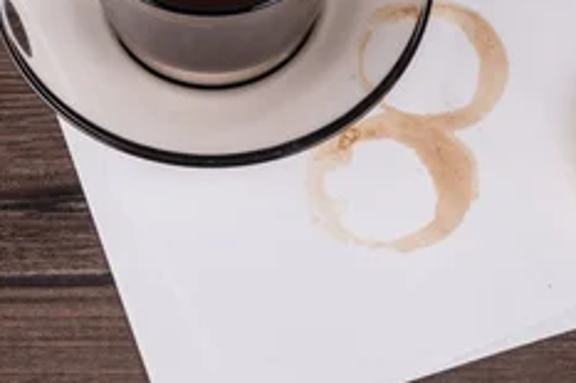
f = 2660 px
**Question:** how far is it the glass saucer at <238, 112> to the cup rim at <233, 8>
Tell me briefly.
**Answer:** approx 1.5 in

